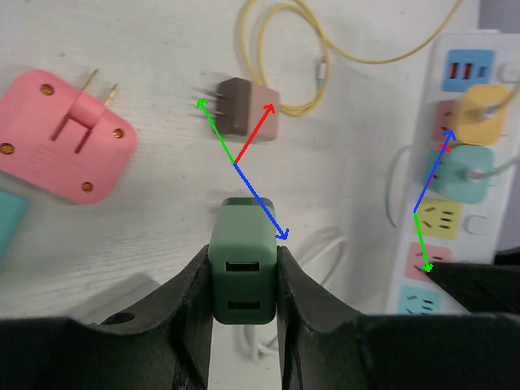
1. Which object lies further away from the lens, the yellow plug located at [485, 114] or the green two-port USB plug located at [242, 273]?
The yellow plug.
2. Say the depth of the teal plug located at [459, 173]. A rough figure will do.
About 23 cm.
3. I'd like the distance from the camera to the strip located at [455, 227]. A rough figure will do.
About 27 cm.
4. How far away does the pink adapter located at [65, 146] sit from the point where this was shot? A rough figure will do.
About 17 cm.
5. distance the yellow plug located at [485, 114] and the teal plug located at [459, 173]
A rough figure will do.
About 5 cm.
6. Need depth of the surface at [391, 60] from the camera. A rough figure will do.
About 40 cm.
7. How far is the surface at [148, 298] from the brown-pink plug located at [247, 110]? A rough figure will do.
About 17 cm.
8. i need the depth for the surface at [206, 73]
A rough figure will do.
About 24 cm.
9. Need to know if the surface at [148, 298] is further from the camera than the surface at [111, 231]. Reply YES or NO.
NO.
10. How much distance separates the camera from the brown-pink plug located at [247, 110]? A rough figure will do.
About 23 cm.
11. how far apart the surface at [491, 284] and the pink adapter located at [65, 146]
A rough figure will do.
About 32 cm.
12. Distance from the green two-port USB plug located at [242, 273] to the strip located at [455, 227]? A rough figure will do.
About 23 cm.
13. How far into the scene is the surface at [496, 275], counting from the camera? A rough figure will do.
About 26 cm.
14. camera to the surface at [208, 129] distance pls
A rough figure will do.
About 24 cm.
